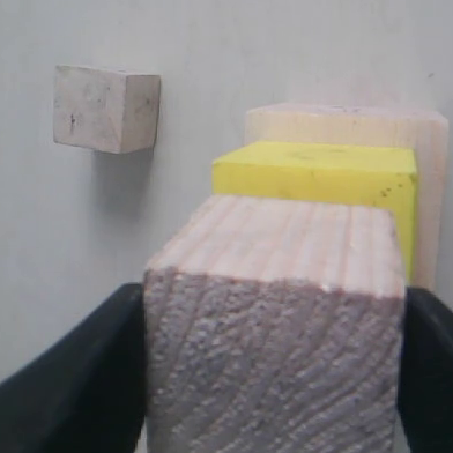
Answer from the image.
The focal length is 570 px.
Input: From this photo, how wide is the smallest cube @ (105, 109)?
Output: About 0.054 m across.
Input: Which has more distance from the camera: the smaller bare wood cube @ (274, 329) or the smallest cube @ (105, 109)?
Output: The smallest cube is the more distant one.
